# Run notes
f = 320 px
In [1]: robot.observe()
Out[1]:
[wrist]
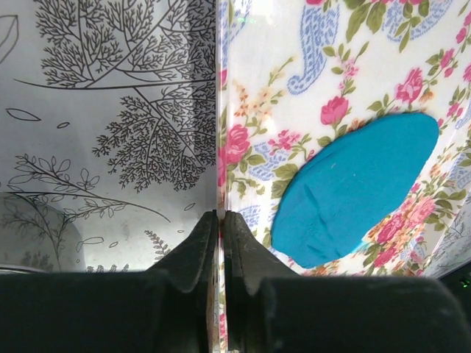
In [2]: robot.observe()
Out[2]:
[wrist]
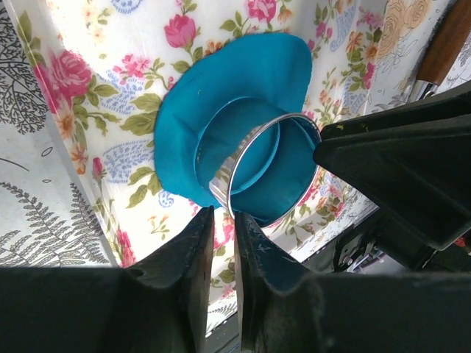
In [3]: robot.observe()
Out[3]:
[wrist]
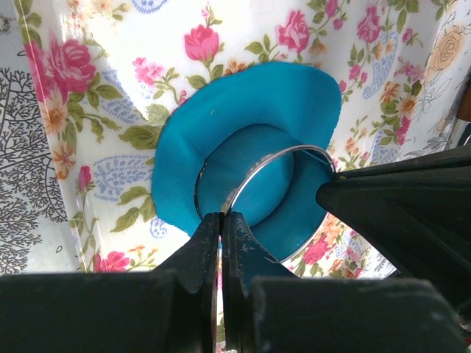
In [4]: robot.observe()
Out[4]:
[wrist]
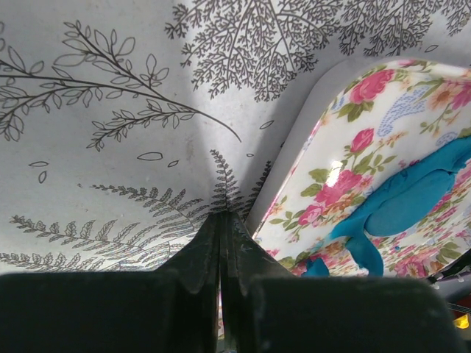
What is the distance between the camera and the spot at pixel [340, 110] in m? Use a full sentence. The distance between the lens and the spot at pixel [340, 110] is 0.122 m.
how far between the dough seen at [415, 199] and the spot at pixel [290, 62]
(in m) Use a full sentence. The actual distance between the dough seen at [415, 199] and the spot at pixel [290, 62] is close to 0.135 m.
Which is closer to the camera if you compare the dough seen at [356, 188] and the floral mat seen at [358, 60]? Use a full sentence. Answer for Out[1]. Depth-wise, of the dough seen at [356, 188] and the floral mat seen at [358, 60], the nearer is the floral mat.
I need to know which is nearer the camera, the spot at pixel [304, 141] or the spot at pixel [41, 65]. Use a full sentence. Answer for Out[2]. For the spot at pixel [304, 141] versus the spot at pixel [41, 65], closer to the camera is the spot at pixel [41, 65].
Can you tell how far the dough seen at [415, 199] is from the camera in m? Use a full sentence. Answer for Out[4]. The distance between the lens and the dough seen at [415, 199] is 0.190 m.
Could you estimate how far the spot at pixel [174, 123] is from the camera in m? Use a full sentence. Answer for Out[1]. As far as I can tell, the spot at pixel [174, 123] is 0.120 m from the camera.
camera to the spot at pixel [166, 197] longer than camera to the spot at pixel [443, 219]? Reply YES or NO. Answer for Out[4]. NO
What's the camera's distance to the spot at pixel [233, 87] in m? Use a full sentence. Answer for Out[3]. As far as I can tell, the spot at pixel [233, 87] is 0.146 m from the camera.
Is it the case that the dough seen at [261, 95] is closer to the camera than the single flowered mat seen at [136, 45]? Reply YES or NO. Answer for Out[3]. NO
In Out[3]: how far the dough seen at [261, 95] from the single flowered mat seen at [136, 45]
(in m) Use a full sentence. The Euclidean distance from the dough seen at [261, 95] to the single flowered mat seen at [136, 45] measures 0.062 m.
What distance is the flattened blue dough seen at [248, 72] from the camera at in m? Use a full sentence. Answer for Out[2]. From the lens, the flattened blue dough seen at [248, 72] is about 0.176 m away.
